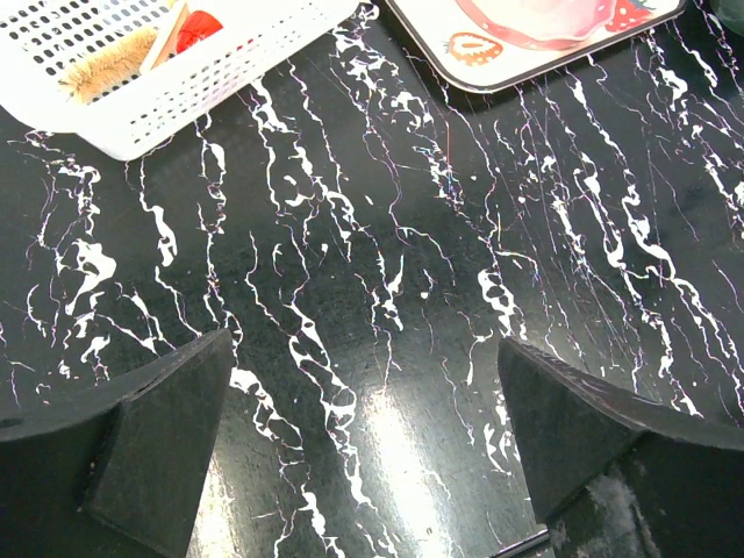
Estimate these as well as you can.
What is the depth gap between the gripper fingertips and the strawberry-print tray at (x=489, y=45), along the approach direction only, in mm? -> 407mm in the pointing direction.
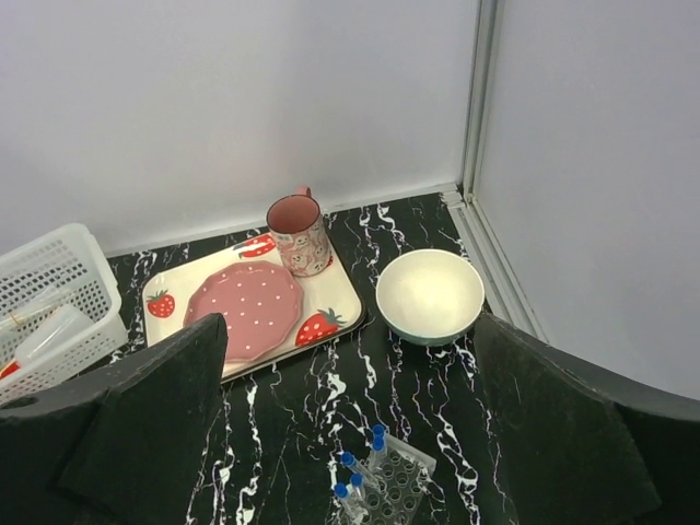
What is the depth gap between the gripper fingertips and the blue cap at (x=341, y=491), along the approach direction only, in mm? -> 30mm in the pointing direction.
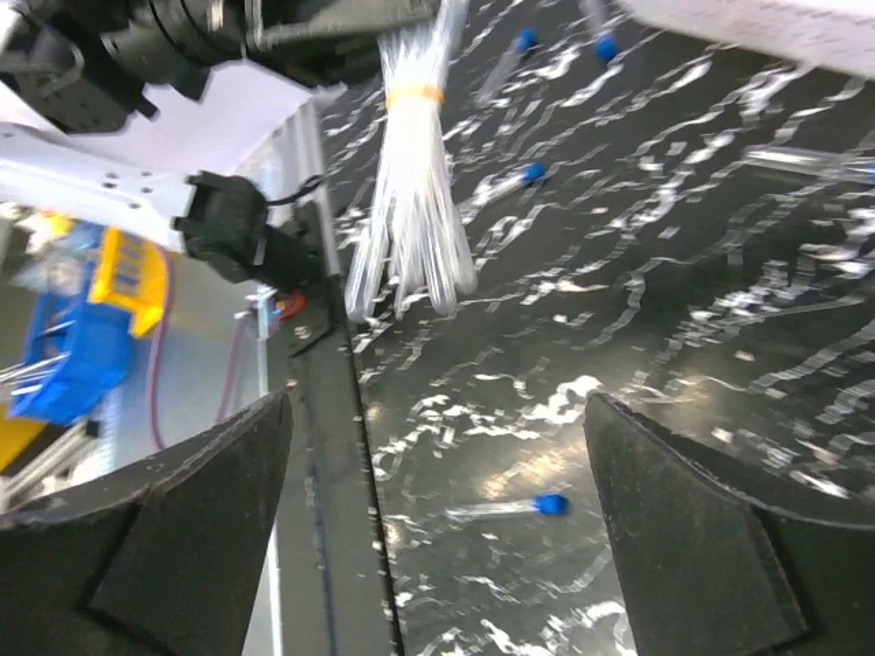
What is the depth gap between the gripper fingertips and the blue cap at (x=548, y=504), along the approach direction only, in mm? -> 56mm in the pointing direction.
